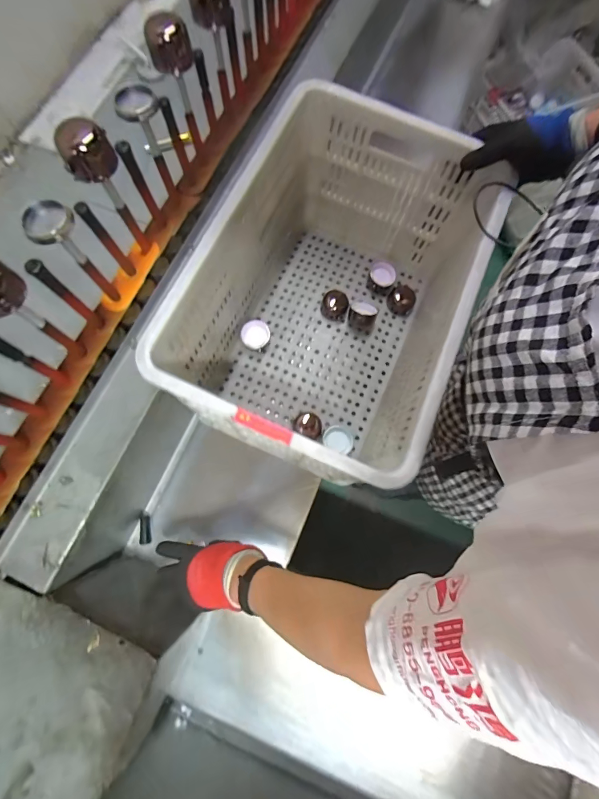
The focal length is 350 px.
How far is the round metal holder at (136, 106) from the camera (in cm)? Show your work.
Edge pixels: (113, 103), (158, 103)
Real size ~ 5.9 cm
Size in the image = 158 - 113 = 45 px
Depth = focal length * real size / size in the image = 350 * 5.9 / 45 = 45.9 cm
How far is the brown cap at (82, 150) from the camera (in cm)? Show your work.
Edge pixels: (69, 118), (102, 183)
Real size ~ 8.7 cm
Size in the image = sqrt((102 - 69)**2 + (183 - 118)**2) = 73 px
Depth = focal length * real size / size in the image = 350 * 8.7 / 73 = 41.7 cm
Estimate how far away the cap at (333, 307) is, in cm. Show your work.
Edge pixels: (334, 289), (334, 321)
Real size ~ 6.8 cm
Size in the image = 321 - 289 = 32 px
Depth = focal length * real size / size in the image = 350 * 6.8 / 32 = 74.4 cm
